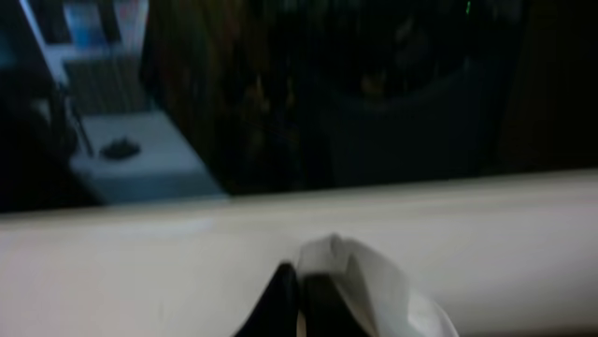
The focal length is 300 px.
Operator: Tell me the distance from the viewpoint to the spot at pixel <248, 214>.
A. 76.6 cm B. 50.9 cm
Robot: B.
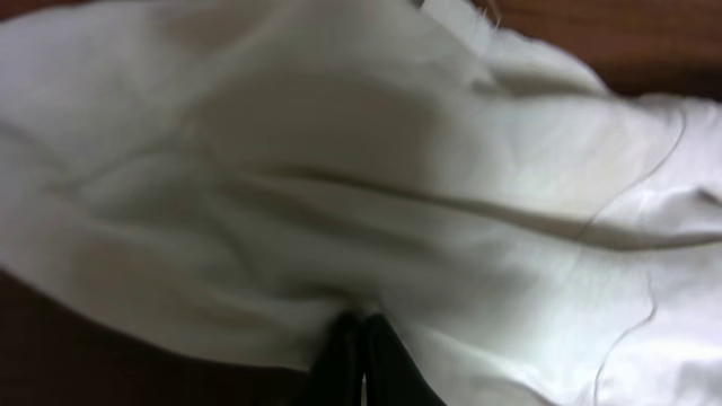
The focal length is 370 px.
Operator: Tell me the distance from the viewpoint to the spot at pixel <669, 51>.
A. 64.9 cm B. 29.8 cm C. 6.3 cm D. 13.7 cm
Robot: D.
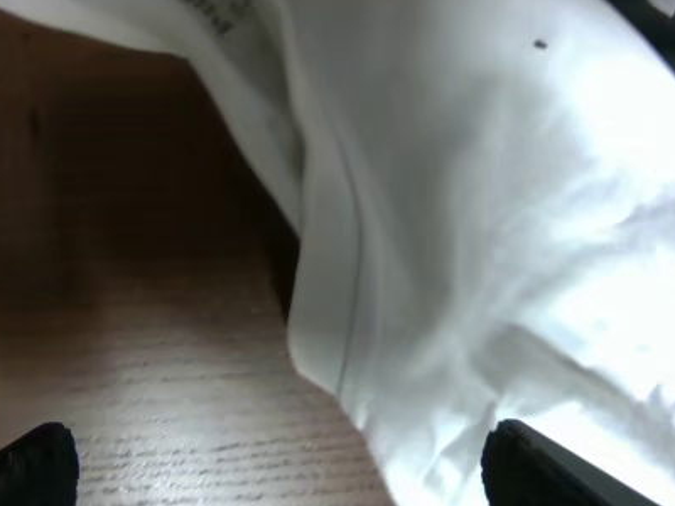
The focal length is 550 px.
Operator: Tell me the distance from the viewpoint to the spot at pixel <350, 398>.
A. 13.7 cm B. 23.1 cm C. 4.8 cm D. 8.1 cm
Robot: A.
